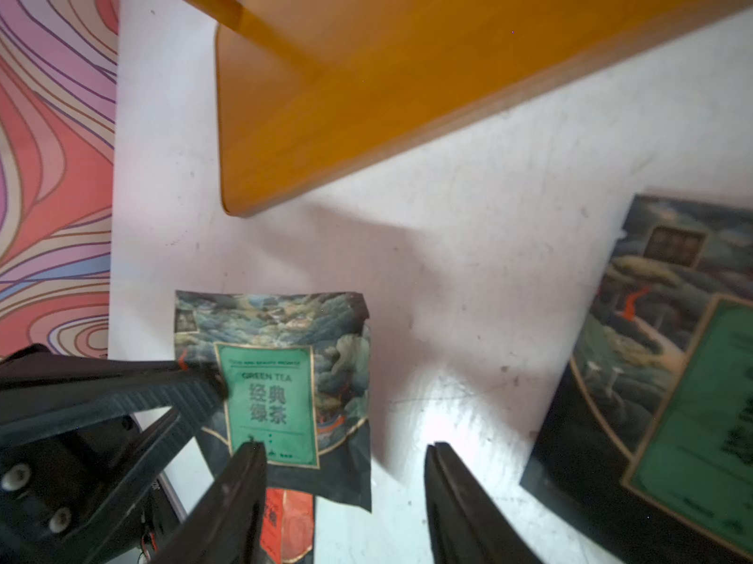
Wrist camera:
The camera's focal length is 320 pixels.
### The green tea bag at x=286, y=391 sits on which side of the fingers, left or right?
left

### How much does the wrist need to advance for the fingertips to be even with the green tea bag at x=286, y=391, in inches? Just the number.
1.1

